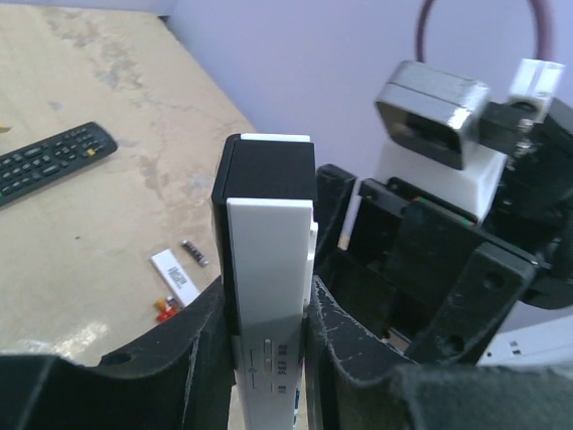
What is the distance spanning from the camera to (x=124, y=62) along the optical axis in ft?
2.10

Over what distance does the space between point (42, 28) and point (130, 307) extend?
17.26 inches

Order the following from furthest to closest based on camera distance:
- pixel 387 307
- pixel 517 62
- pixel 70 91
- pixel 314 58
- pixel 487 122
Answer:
1. pixel 314 58
2. pixel 517 62
3. pixel 70 91
4. pixel 387 307
5. pixel 487 122

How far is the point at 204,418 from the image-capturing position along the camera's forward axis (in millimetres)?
83

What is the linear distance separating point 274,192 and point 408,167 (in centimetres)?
13.1

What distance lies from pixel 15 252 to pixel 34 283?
3.7cm

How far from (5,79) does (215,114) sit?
0.32 metres

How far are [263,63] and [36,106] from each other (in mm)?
419

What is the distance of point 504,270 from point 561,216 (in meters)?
0.10

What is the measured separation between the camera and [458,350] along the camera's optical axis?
0.550 feet

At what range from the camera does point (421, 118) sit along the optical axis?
160mm

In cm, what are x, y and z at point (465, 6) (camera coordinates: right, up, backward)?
(27.0, 31.4, -58.3)

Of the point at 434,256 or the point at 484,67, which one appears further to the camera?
the point at 484,67

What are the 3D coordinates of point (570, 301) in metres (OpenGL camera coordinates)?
(0.194, -0.059, -0.262)

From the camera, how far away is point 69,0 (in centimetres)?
62.5

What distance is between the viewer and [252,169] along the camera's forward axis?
90 mm

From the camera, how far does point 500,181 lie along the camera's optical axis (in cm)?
22.3

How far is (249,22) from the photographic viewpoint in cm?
75.4

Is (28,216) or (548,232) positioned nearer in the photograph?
(548,232)

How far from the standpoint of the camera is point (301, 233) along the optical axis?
0.286ft

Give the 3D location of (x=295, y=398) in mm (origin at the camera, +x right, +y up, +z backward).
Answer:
(3, -68, -144)

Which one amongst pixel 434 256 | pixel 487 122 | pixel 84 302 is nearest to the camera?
pixel 487 122

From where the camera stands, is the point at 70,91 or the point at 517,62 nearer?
the point at 70,91
